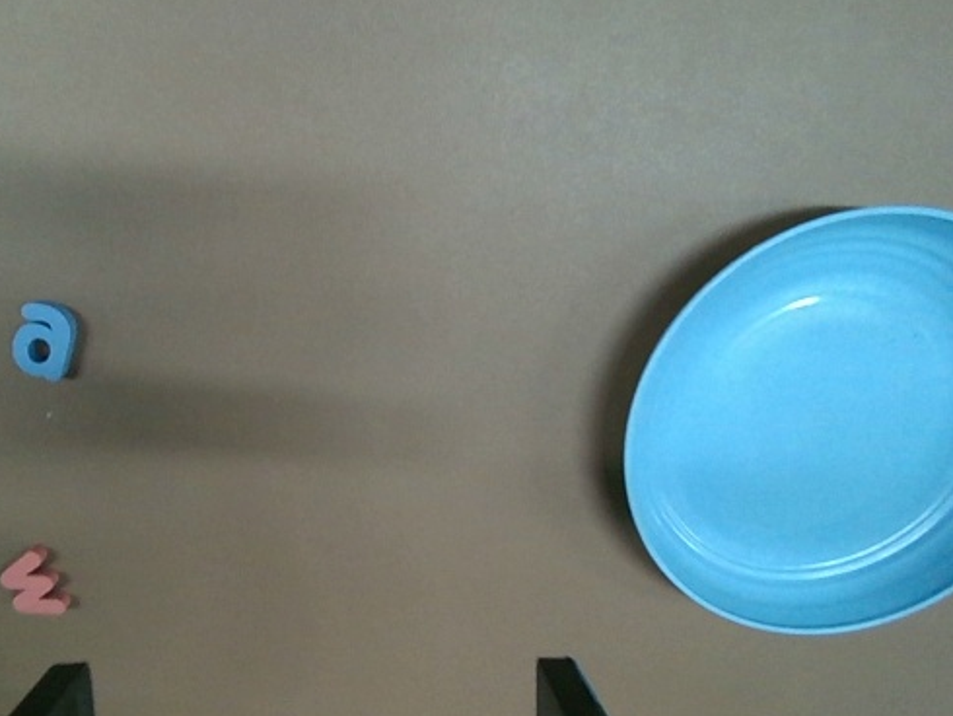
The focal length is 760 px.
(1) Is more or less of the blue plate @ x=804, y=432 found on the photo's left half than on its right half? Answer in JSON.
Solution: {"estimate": "less"}
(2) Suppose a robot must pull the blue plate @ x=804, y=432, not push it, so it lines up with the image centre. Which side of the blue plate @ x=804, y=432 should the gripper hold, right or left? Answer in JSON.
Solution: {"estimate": "left"}
